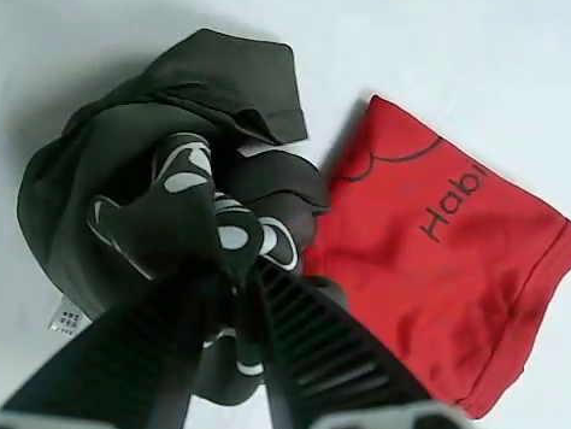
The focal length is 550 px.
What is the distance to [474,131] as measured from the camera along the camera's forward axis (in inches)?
14.33

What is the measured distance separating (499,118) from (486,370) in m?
0.160

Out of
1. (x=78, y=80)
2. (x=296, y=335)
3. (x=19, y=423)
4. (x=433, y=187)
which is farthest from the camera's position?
(x=433, y=187)

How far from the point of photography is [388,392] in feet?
0.294

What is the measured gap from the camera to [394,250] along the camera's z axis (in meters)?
0.325

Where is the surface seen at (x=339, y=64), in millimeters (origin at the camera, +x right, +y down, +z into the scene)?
(33, -91, 332)

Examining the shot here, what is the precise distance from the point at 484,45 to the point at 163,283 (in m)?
0.318

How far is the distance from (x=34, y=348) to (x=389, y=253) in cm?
20.0

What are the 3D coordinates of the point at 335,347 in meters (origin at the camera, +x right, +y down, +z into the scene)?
(0.009, 0.024, 0.101)

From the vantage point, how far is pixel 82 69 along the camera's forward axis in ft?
0.926

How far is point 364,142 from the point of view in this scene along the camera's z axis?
32.2cm

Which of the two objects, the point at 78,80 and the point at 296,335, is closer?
the point at 296,335

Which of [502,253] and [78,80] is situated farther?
[502,253]

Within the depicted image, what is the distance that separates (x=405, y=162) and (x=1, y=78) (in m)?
0.228

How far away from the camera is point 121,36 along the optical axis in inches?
11.35

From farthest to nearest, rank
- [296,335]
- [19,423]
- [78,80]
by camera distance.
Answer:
[78,80], [296,335], [19,423]

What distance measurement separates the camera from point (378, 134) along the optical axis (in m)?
0.324

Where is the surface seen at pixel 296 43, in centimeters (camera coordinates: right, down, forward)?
(0.7, -10.2, 32.2)

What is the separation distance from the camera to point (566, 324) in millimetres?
391

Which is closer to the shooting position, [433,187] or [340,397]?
[340,397]

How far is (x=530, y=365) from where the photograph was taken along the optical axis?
38.2 centimetres

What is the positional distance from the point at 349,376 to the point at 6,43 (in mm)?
261

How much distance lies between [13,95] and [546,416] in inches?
15.18
